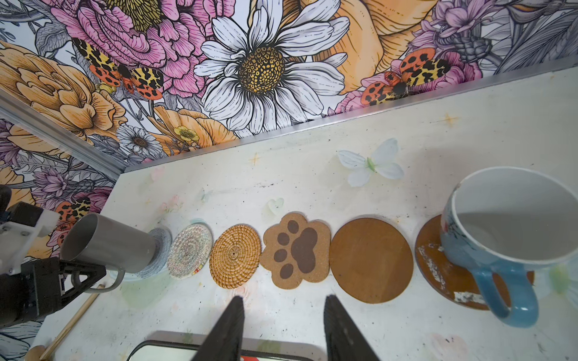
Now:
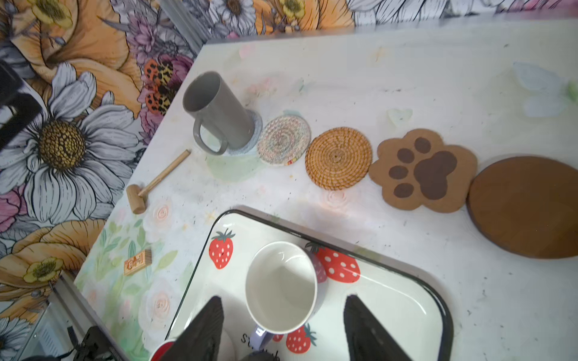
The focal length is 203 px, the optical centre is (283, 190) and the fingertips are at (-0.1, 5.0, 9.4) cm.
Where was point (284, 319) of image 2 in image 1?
out of view
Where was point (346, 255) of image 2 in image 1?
[249, 357]
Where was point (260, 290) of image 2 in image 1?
out of view
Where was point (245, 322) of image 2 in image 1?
out of view
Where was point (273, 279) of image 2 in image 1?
out of view
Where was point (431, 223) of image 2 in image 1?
[312, 295]
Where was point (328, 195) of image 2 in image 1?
[232, 293]
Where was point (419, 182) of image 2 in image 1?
[296, 260]
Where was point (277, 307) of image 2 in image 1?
out of view
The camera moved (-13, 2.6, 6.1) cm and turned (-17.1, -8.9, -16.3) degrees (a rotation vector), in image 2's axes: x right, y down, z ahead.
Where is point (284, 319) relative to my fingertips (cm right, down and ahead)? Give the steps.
Same point in image 1: out of view, so can't triangulate
Depth ≈ 23.7 cm
Right of the camera ≈ 0.2 cm
Down from the camera ≈ 14.0 cm
From the fingertips = (right, down, depth) − fingertips = (0.2, 14.0, 23.7) − (-0.1, 5.0, 9.4) = (0.3, 9.0, 14.3) cm
Would the fingertips close on that exact spot? no
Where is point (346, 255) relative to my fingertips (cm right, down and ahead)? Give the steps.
Same point in image 1: (249, 357)
Lens distortion: small
With the camera's turn undone = (249, 357) rotated by (17.1, 8.9, 16.3) degrees = (254, 263)
Disparity in x = 254 − 346 = -92 px
Pixels from centre = 254 − 283 = -29 px
Depth = (focal length × move right − pixels from centre × move ahead) ÷ disparity = (203 × (-13) − (-29) × 6.1) ÷ (-92) = (-2639 − (-176.9)) ÷ (-92) = -2462.1 ÷ (-92) = 26.8 cm
Right of the camera ≈ 8.3 cm
Down from the camera ≈ 8.0 cm
From the fingertips = (right, down, depth) − fingertips = (8.3, 8.0, 26.8) − (-0.1, 5.0, 9.4) = (8.4, 3.0, 17.4) cm
Would the fingertips close on that exact spot? no
